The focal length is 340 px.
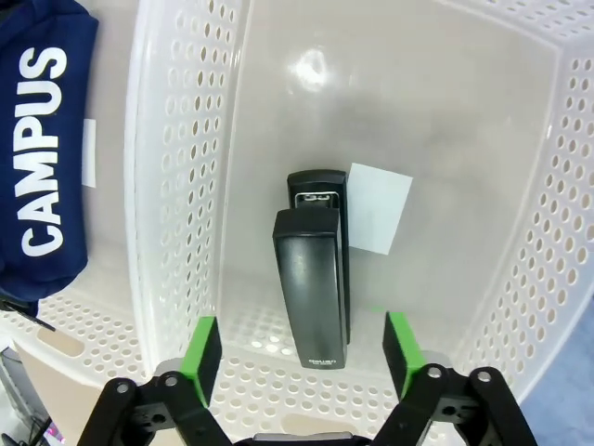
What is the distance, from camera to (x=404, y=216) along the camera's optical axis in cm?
19.0

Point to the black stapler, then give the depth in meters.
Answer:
[315, 269], 0.147 meters

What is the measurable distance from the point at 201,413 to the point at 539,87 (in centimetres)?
22.2

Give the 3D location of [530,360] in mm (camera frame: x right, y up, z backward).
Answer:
(125, -70, -141)

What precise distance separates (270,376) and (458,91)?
223mm

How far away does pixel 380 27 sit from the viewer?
0.152 metres

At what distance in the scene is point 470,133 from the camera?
16.5cm

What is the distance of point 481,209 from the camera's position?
0.589 feet

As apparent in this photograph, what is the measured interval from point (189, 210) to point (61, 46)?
0.144 m

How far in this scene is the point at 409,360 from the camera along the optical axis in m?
0.103

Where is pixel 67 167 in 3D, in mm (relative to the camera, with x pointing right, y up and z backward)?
(-162, 43, -197)

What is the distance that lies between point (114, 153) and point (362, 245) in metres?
0.174

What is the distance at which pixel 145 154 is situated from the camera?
0.121m

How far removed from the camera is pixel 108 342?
22.8 cm

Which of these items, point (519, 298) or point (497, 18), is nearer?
point (497, 18)

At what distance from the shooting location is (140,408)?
86mm

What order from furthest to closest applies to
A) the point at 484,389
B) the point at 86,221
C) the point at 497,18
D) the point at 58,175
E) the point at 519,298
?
1. the point at 86,221
2. the point at 58,175
3. the point at 519,298
4. the point at 497,18
5. the point at 484,389

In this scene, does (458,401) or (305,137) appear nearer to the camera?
(458,401)
